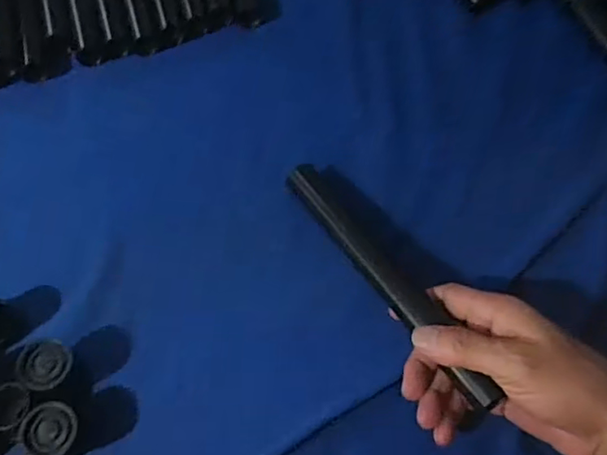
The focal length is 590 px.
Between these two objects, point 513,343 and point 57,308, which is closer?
point 513,343

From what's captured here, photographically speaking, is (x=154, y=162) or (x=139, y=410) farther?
(x=154, y=162)

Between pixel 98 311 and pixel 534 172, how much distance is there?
351 mm

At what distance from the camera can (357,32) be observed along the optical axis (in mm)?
540

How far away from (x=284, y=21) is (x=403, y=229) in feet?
0.780

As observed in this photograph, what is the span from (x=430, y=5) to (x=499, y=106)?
0.127m

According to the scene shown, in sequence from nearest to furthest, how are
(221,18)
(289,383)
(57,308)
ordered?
1. (289,383)
2. (57,308)
3. (221,18)

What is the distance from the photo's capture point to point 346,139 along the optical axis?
0.497 m

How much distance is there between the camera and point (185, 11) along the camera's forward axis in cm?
55.8

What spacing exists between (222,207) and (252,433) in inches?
6.84

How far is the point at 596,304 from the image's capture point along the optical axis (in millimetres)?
411

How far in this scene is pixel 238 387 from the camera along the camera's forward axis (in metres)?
0.405

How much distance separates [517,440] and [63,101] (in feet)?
1.493

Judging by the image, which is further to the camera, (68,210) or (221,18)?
(221,18)

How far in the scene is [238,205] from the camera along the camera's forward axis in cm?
46.7

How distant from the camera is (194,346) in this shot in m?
0.425

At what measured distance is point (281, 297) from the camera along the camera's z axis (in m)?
0.423

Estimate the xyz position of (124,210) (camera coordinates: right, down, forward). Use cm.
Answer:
(-14.5, -1.4, 47.8)

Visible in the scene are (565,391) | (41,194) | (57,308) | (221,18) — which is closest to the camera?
(565,391)

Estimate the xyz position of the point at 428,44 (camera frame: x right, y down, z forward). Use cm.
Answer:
(11.2, -16.5, 53.0)

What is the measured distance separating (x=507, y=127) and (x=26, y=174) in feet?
1.314

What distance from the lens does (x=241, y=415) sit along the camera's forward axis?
39.6cm

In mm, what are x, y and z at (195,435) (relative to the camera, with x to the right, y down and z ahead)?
(-72, 140, 395)
